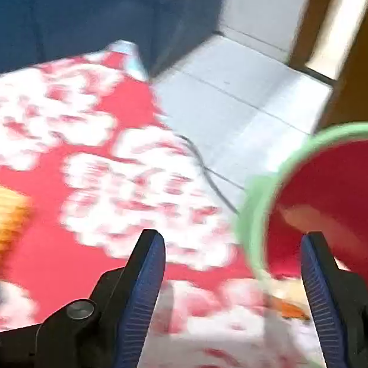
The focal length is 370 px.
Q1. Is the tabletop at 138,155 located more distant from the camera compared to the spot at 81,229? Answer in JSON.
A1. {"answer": true}

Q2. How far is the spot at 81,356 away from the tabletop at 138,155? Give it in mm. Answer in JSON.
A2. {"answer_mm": 180}

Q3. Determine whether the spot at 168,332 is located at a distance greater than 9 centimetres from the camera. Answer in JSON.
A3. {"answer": true}

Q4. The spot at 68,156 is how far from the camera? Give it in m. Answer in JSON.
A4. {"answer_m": 0.237}

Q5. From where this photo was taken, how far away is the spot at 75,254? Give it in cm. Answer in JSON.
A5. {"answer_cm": 19.7}

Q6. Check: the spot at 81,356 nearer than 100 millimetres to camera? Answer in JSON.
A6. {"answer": true}

